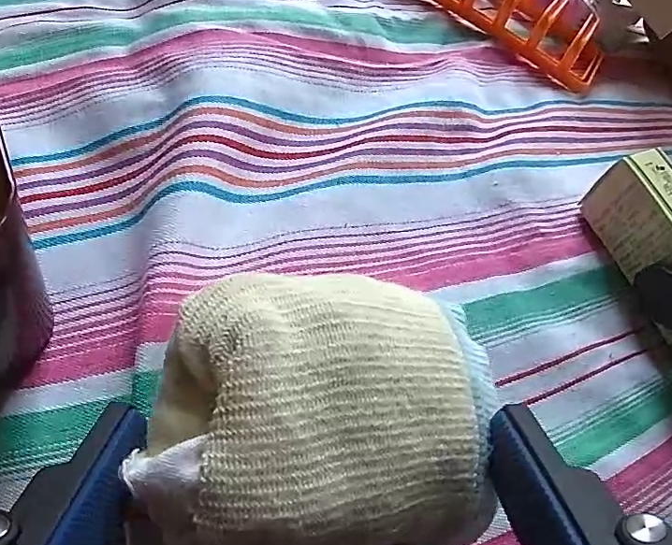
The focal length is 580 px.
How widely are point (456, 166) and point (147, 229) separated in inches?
4.18

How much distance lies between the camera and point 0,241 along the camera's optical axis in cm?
8.8

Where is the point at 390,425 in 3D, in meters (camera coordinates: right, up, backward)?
(0.010, -0.028, -0.104)

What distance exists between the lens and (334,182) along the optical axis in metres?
0.175

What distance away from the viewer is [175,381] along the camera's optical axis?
0.354 ft

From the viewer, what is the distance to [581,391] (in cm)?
15.8

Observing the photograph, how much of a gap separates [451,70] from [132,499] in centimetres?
19.4

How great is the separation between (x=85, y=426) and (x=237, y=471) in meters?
0.050

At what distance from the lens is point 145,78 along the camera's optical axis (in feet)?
0.567

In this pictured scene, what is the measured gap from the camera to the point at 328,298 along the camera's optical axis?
0.368ft

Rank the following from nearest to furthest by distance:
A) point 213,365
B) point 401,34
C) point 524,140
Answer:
point 213,365
point 524,140
point 401,34

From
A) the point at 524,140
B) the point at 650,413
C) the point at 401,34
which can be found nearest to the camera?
the point at 650,413

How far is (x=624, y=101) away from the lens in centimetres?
25.1

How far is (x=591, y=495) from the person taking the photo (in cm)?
8.3

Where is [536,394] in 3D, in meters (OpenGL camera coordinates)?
(0.057, -0.035, -0.155)

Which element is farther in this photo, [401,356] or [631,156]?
[631,156]

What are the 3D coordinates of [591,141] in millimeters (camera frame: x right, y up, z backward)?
(110, 55, -225)

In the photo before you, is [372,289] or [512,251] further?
[512,251]

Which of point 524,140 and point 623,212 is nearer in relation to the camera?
point 623,212

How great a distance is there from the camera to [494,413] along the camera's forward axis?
11.6 cm

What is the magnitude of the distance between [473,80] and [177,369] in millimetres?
174

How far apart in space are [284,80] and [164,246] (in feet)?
0.260

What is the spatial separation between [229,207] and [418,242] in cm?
5.7
